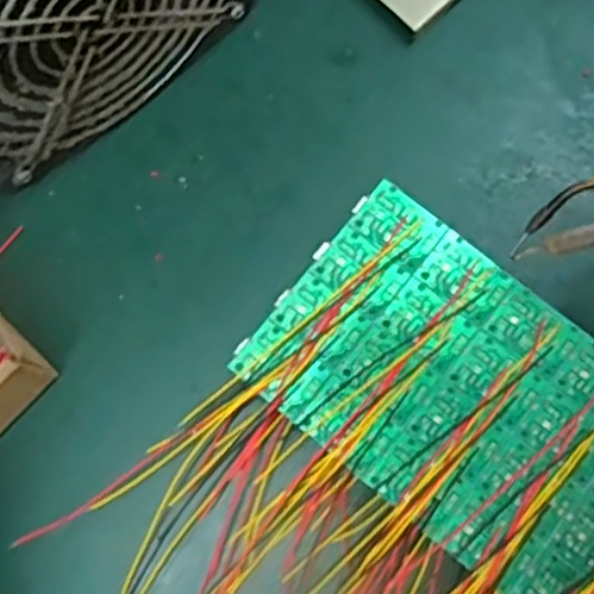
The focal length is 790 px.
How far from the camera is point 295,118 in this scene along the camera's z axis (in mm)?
367

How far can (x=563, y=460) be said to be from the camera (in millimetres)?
307

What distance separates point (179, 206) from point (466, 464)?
169mm

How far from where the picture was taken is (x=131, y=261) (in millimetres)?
356

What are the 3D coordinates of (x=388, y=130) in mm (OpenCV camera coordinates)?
(43, -78, 363)

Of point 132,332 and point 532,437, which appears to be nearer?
point 532,437

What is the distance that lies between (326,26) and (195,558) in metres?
0.250

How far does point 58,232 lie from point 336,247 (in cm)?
12.9

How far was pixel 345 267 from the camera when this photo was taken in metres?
0.325

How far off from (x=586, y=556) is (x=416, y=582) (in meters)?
0.066

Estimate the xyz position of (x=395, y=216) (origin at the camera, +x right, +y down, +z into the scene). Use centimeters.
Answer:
(4.1, -3.4, 32.7)

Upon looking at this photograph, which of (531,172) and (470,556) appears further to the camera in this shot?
(531,172)

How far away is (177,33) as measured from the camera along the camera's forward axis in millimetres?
339

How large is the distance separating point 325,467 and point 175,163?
0.153 m

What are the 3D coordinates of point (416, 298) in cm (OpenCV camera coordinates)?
(4.9, 0.0, 32.1)

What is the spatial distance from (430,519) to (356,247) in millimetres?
112

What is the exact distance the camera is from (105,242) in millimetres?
358

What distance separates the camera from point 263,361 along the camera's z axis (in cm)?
31.9

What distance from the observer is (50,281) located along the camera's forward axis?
358mm

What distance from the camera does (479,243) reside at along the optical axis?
0.356 meters
